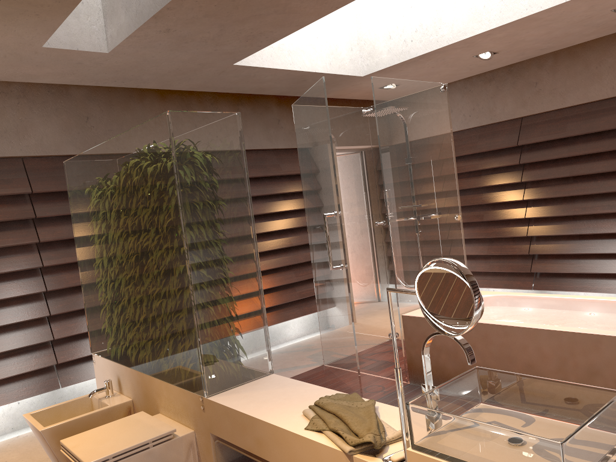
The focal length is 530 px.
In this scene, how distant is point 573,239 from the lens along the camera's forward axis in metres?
5.27

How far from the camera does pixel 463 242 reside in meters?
4.37

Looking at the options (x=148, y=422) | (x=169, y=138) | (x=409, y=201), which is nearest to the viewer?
(x=169, y=138)

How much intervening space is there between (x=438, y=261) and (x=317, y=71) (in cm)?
195

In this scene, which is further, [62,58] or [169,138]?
[62,58]

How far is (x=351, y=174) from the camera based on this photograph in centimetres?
482

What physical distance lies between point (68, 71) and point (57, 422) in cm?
235

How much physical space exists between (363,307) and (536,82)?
287 cm

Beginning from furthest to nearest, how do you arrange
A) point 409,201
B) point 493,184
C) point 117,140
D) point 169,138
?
point 493,184, point 409,201, point 117,140, point 169,138

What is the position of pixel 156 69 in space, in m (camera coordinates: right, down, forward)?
(-1.13, -1.20, 3.97)

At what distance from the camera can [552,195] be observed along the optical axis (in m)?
5.31

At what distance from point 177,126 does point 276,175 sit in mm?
3486

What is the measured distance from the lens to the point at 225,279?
7.58ft

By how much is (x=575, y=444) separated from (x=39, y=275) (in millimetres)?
3978

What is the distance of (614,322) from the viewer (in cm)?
326

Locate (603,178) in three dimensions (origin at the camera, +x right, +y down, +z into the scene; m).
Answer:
(2.76, -0.49, 4.99)

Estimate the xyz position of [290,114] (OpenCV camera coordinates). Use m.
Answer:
(-0.19, -1.26, 5.79)

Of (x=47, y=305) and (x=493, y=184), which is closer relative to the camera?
(x=47, y=305)

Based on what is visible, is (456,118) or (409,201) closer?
(409,201)

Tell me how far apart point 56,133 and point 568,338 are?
392 cm

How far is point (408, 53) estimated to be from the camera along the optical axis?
4590 millimetres

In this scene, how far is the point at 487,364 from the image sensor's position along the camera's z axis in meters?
3.33

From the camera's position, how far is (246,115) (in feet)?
17.8
